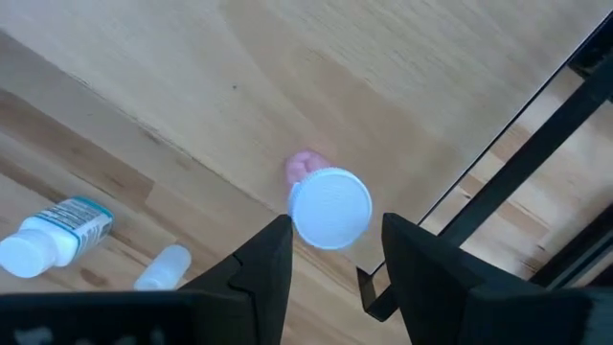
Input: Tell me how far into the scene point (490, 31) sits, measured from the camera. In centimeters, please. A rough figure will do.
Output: It's about 14cm away.
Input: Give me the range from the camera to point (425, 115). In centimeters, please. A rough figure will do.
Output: It's about 15cm away.
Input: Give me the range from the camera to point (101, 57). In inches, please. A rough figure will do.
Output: It's 6in away.
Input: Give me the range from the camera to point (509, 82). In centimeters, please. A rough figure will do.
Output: That's 14cm.
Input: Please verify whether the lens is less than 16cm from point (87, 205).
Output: Nope
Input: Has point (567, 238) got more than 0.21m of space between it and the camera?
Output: Yep
